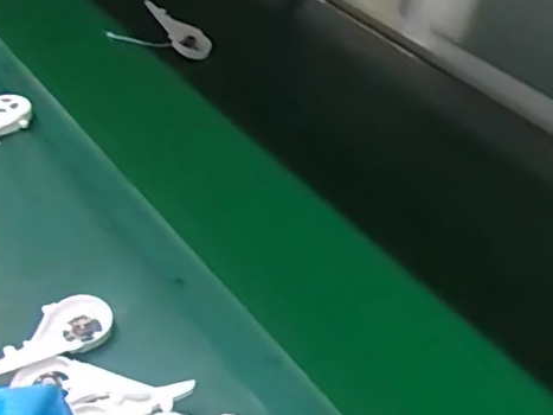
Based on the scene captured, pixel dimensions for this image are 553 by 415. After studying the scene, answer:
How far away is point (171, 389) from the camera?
0.467 m

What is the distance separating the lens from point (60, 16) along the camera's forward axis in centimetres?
103.7

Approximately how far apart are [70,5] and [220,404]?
2.495ft

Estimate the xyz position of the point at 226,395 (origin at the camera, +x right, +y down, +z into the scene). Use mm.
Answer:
(-33, 124, 467)

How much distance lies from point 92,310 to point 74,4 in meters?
0.652

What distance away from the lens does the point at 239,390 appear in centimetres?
47.2

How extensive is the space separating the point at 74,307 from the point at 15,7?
689 millimetres

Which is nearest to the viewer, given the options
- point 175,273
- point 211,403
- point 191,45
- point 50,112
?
point 211,403

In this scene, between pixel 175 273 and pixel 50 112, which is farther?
pixel 50 112

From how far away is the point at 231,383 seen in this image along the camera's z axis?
18.71 inches

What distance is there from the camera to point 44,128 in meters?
0.729

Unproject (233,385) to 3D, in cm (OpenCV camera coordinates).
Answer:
(-2.9, 11.9, 47.4)

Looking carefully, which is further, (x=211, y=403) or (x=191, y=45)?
(x=191, y=45)

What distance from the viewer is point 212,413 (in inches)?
18.33

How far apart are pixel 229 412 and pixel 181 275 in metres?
0.145

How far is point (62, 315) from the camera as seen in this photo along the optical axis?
51.9 cm

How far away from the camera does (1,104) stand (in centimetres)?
71.4

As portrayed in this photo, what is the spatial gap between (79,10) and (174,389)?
720 mm

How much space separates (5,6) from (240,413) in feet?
2.707

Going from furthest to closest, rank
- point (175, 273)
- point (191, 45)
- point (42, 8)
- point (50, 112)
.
1. point (42, 8)
2. point (191, 45)
3. point (50, 112)
4. point (175, 273)

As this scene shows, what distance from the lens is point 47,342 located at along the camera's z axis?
0.514 metres

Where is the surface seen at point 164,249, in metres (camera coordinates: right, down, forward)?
(-0.096, 0.036, 0.605)
